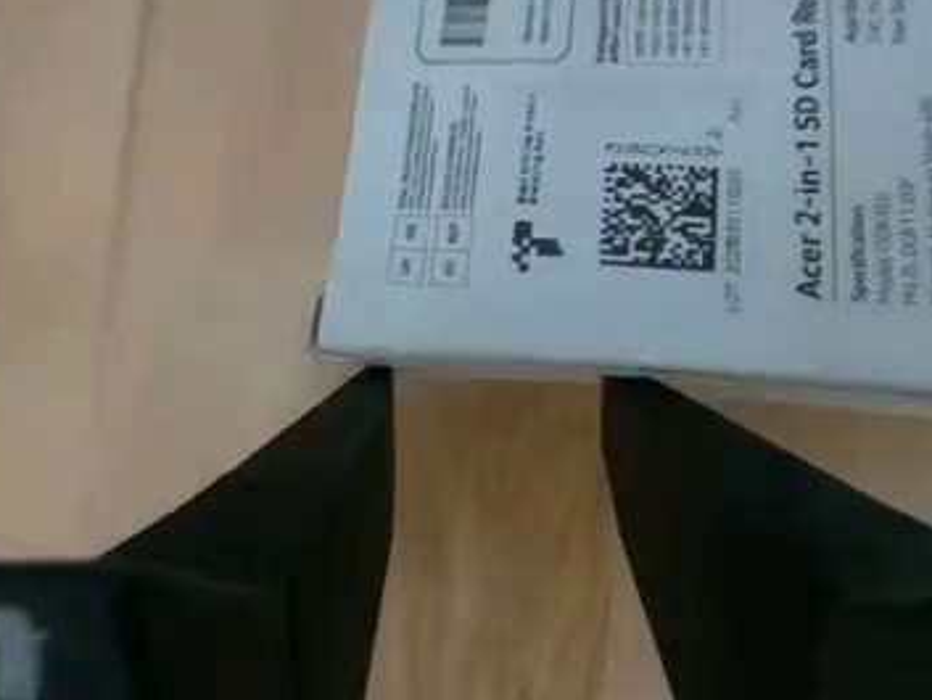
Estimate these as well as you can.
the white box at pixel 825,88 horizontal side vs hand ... right
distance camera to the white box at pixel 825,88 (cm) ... 10.0
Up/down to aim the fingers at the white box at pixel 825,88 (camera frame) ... up
